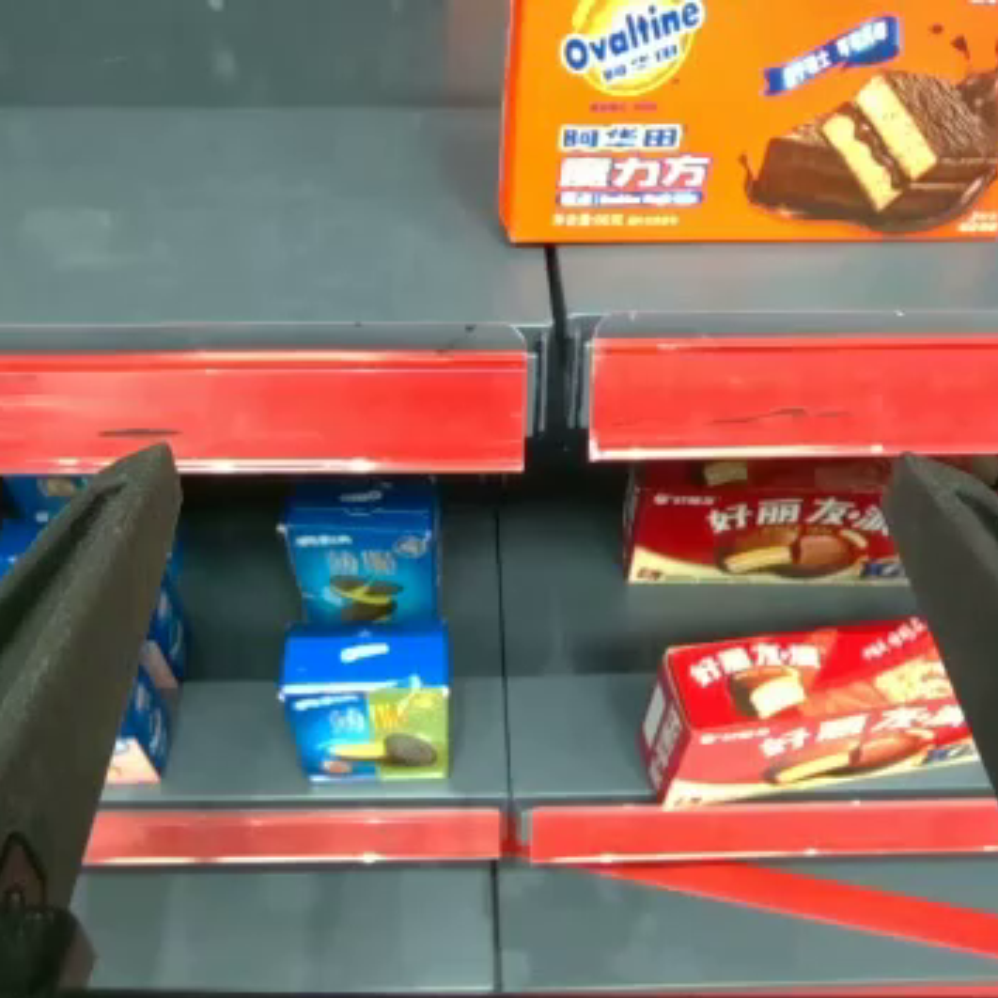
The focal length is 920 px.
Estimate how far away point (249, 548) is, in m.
0.642
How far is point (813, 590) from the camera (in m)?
0.629
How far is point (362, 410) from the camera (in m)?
0.264
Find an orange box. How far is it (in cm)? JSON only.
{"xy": [711, 116], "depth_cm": 24.7}
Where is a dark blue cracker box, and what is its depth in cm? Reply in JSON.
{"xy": [359, 522], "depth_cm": 52.8}
